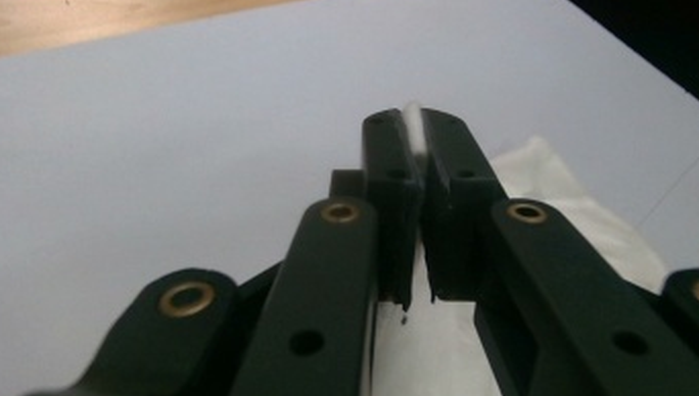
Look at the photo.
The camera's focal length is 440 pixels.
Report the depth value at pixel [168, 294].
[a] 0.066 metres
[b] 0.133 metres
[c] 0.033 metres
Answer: a
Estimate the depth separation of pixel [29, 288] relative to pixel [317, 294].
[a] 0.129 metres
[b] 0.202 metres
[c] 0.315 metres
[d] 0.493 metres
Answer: a
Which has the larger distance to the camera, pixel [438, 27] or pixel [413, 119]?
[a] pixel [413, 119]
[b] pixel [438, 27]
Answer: b
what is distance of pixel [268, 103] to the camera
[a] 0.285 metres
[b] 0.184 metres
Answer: a
